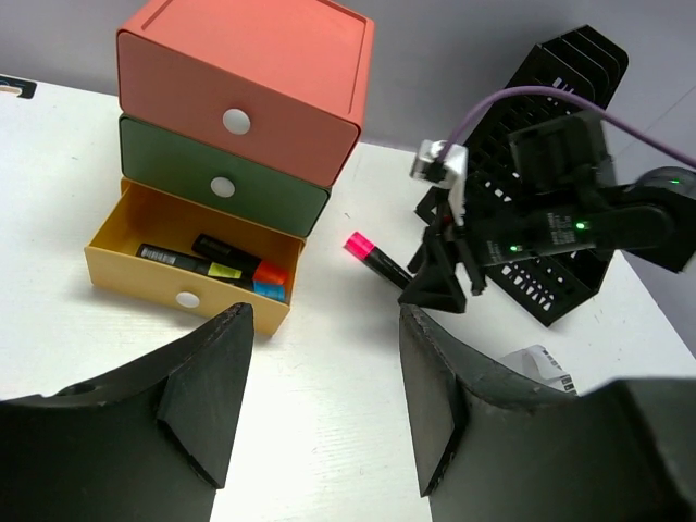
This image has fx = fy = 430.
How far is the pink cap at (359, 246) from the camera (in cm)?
56.2
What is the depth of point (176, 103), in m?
0.334
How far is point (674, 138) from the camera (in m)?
0.801
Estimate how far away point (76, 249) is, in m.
0.424
